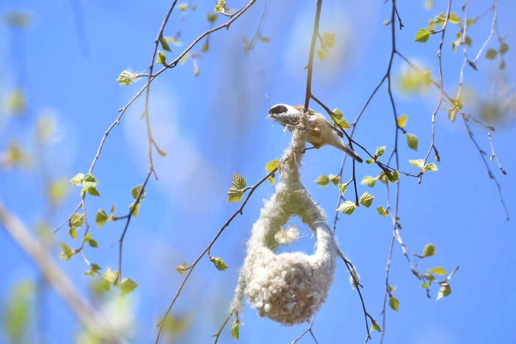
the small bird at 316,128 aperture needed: 28 mm.
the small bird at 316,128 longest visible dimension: 103 mm.
